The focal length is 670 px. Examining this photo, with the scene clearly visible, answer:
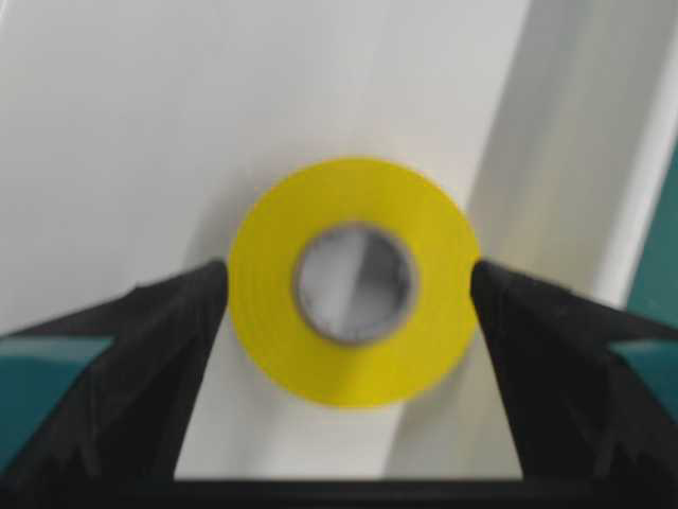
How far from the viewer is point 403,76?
212mm

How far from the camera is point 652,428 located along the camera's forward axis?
75mm

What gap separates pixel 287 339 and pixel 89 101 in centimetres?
9.8

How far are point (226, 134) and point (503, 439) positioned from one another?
0.404ft

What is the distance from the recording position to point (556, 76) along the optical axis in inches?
8.33

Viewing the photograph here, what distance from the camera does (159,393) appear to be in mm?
123

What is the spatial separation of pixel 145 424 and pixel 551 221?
5.21 inches

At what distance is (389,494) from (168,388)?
67 millimetres

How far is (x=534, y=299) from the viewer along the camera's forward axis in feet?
0.385

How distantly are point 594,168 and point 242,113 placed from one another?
10.6 centimetres

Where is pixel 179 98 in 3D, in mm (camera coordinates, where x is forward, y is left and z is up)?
(211, 47, 47)

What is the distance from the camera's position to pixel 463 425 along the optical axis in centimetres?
20.7

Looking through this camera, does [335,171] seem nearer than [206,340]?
No

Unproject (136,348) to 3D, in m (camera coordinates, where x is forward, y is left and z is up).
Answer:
(0.096, 0.027, -0.014)

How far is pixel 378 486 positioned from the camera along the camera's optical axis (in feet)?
0.231

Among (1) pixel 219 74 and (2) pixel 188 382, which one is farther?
(1) pixel 219 74

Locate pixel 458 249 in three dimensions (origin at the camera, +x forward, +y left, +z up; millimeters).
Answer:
(188, -36, 0)

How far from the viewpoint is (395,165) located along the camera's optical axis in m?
0.188

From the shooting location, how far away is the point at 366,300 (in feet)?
0.676

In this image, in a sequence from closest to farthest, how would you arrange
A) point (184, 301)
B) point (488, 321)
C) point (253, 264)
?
1. point (184, 301)
2. point (488, 321)
3. point (253, 264)

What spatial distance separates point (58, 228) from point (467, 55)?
13.9 centimetres

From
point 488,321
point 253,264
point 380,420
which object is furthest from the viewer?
point 380,420

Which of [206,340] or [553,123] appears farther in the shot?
[553,123]
